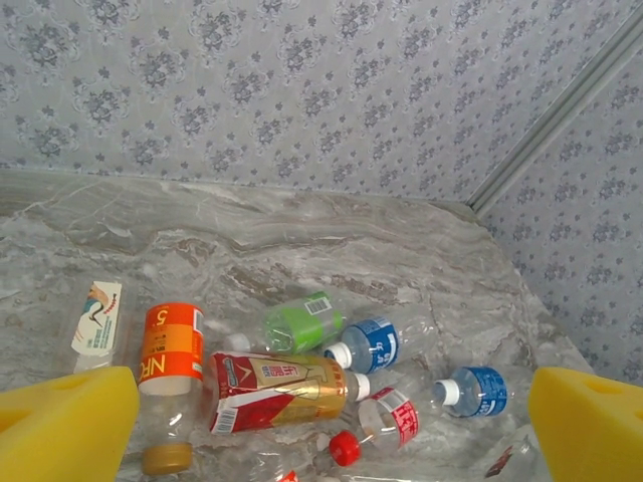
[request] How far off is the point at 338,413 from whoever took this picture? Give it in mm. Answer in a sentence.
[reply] From the look of it, the point at 338,413 is 417 mm from the camera.
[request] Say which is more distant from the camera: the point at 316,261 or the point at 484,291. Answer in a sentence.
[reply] Of the point at 316,261 and the point at 484,291, the one farther from the camera is the point at 484,291.
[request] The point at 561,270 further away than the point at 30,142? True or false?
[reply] True
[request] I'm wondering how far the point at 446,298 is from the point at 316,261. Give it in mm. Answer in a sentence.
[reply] The estimated distance from the point at 446,298 to the point at 316,261 is 245 mm.
